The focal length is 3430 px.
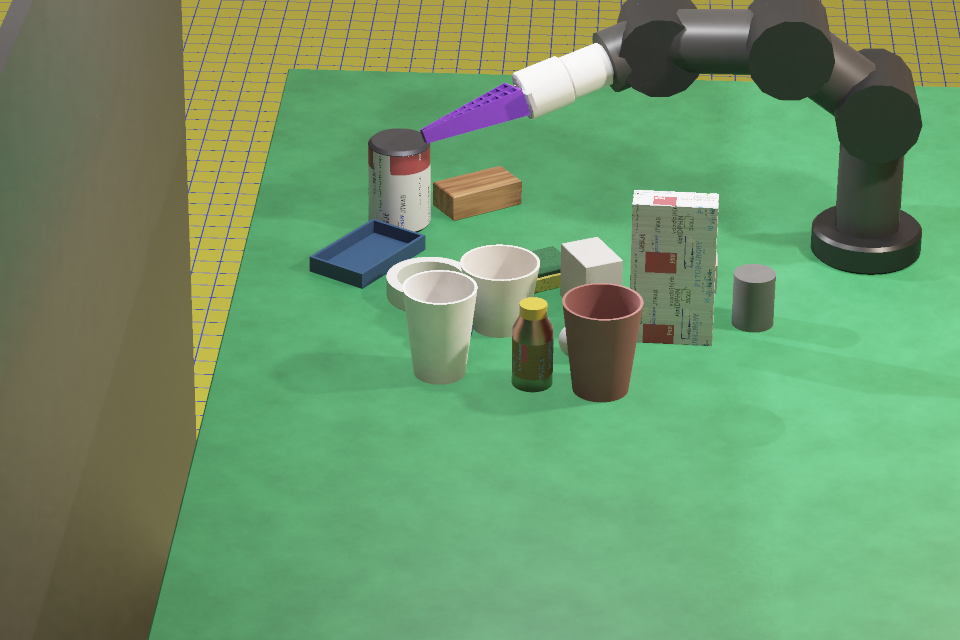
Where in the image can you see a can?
(399, 178)

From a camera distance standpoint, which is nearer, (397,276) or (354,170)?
(397,276)

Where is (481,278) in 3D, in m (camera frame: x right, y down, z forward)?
(0.002, -0.046, 3.807)

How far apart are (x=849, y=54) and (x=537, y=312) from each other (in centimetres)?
51.4

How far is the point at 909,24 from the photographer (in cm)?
675.0

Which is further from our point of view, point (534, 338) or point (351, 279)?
point (351, 279)

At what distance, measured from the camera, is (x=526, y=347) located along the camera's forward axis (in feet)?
12.191

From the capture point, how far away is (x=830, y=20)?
6.764 metres

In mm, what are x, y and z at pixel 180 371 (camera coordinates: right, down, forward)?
(-402, 69, 4597)

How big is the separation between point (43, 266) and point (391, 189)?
67.0 cm

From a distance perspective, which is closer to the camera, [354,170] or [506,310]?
[506,310]

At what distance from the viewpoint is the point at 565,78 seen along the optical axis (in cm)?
399.4

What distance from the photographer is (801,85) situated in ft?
12.780

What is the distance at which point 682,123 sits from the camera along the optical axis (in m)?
4.370

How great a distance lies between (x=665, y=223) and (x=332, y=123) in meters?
0.722

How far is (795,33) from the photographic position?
3.866 m

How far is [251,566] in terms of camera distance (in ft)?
11.216

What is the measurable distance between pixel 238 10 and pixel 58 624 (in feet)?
10.758
